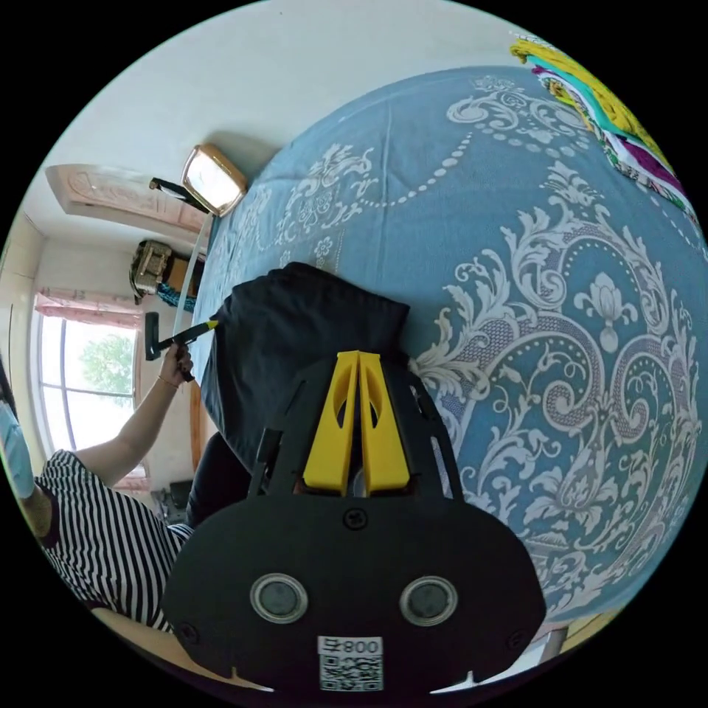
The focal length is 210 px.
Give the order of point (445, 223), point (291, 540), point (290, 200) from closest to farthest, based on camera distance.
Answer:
point (291, 540), point (445, 223), point (290, 200)

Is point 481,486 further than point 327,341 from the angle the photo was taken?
No

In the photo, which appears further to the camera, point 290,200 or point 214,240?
point 214,240

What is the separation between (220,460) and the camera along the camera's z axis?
0.476 metres

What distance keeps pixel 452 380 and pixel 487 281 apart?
0.106 metres

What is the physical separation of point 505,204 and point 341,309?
242 millimetres

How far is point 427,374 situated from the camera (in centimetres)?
20.5

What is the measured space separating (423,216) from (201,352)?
1.003m

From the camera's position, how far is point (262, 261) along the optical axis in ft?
1.611

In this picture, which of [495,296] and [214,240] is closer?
[495,296]

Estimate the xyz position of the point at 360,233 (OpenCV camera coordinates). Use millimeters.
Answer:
(6, -192, 284)

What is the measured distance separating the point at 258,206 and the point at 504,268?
846 millimetres

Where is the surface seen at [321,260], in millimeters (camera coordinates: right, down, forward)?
(-60, -169, 332)

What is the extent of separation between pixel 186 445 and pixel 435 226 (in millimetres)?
4704

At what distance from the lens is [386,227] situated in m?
0.255

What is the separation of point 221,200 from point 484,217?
140.5 cm

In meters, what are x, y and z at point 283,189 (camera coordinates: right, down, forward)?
(-0.227, -0.529, 0.493)

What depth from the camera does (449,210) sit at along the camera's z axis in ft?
0.647

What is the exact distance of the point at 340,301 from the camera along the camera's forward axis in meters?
0.273

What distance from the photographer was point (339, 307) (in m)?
0.271

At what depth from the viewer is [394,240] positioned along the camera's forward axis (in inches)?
9.62

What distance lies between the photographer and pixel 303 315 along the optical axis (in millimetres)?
313

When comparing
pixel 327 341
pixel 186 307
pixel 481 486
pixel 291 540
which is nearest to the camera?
pixel 291 540
